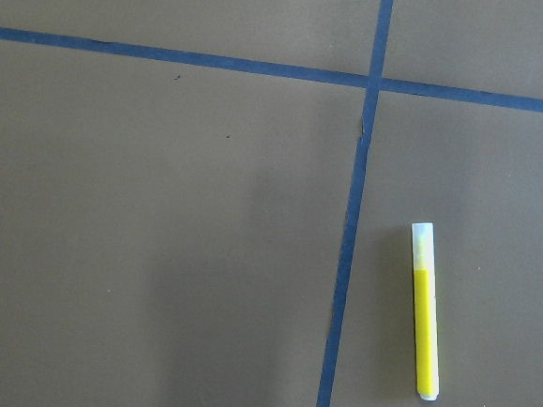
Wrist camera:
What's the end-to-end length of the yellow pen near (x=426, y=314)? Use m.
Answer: 0.134 meters.
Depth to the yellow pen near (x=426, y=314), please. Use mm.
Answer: 328 millimeters.
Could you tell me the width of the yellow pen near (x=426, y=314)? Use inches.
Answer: 0.7 inches.
